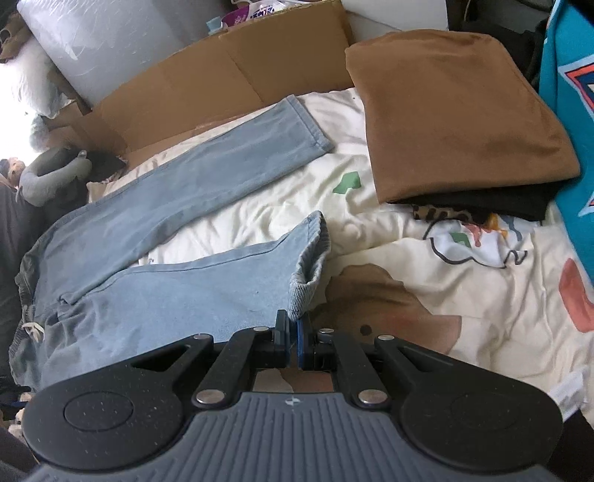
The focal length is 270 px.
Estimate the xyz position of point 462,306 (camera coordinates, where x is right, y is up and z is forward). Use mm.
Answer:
(172, -57, 240)

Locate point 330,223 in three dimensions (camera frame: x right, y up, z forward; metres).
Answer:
(0.046, 0.032, 0.331)

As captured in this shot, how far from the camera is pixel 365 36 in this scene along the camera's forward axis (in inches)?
15.00

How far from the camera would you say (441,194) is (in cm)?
26.9

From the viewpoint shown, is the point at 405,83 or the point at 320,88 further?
the point at 320,88

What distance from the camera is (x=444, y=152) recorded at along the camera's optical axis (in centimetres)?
25.3

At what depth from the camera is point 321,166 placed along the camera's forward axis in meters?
0.392

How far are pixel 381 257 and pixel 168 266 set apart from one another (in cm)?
30.3

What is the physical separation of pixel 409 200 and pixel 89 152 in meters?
0.969

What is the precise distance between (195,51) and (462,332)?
660mm

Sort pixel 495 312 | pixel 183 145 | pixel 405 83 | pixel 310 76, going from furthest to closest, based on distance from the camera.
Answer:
pixel 183 145, pixel 310 76, pixel 405 83, pixel 495 312

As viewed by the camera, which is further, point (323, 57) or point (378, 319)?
point (323, 57)

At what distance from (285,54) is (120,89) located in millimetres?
486

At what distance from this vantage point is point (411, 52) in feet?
0.915

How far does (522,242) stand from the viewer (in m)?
0.232

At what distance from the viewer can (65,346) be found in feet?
1.313

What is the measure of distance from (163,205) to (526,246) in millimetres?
570

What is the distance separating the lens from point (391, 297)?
263 mm

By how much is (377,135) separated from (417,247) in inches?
5.26

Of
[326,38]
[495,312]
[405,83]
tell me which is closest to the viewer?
[495,312]

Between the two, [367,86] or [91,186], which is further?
[91,186]

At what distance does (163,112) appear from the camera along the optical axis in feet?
2.046

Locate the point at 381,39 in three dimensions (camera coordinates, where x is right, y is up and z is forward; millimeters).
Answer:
(137, 328, 319)
